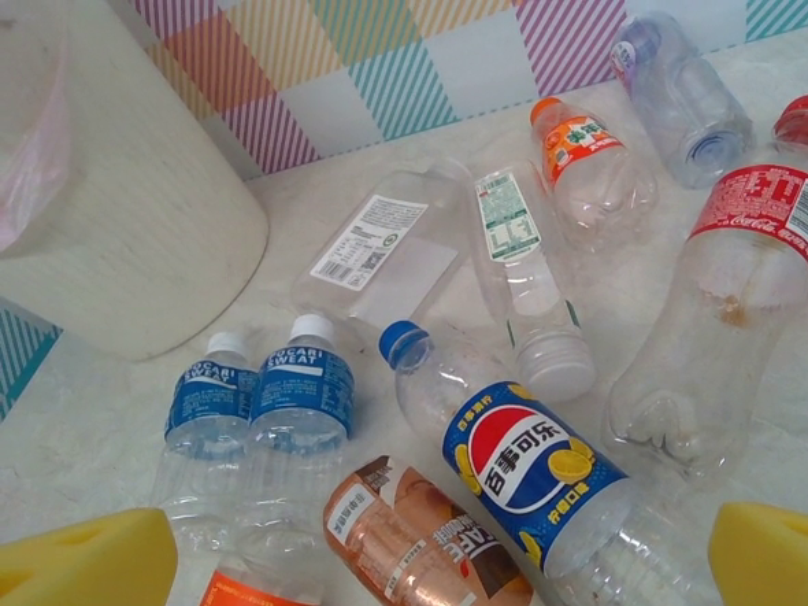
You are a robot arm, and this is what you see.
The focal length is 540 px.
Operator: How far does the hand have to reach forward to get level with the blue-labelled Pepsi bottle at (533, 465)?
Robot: 0.117 m
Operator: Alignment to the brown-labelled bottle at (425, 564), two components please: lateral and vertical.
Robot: 0.005 m to the left and 0.121 m down
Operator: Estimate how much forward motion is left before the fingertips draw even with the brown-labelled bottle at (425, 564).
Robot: 0.096 m
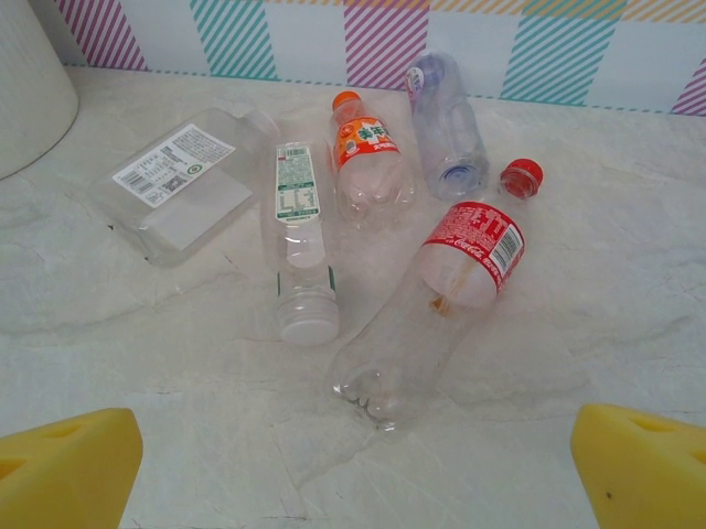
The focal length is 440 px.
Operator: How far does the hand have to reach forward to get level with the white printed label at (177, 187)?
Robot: 0.258 m
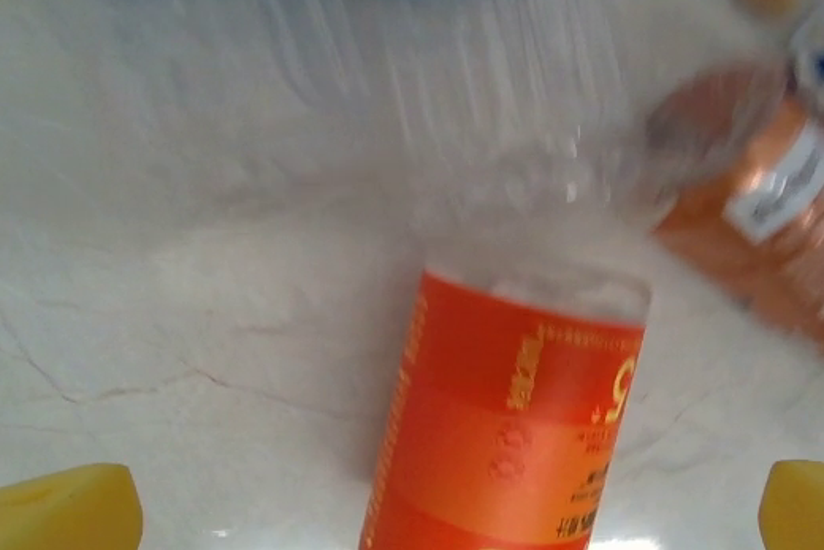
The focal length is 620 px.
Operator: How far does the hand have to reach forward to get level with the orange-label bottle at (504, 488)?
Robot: 0.031 m
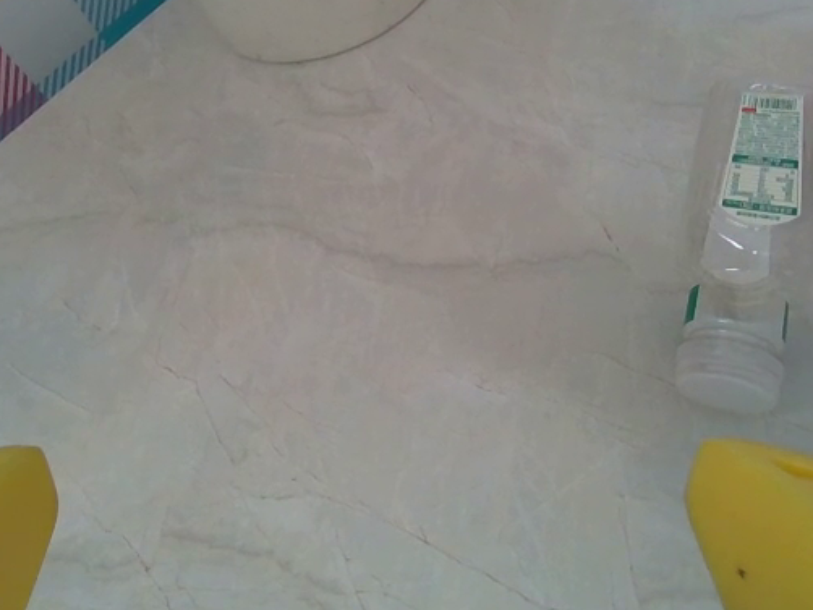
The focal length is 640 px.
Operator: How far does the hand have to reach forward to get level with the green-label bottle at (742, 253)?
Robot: 0.183 m
